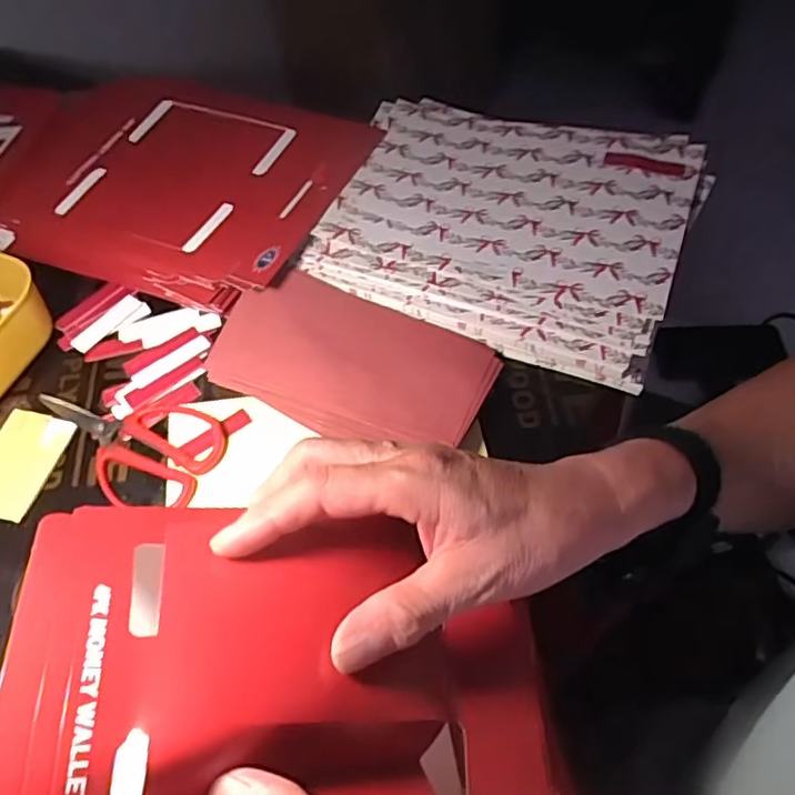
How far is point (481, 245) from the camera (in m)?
0.51
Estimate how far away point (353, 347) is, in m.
0.46
